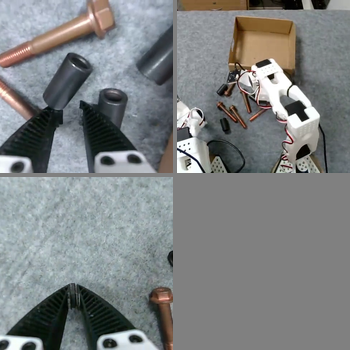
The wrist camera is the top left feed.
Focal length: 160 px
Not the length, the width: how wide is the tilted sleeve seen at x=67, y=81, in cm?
1.7 cm.
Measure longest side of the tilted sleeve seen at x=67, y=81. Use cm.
3.8 cm.
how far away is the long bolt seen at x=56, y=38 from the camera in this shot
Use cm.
8.7 cm.
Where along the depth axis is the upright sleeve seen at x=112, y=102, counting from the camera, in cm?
9.8 cm.
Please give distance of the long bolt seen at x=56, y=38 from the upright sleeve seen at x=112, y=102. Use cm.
4.9 cm.
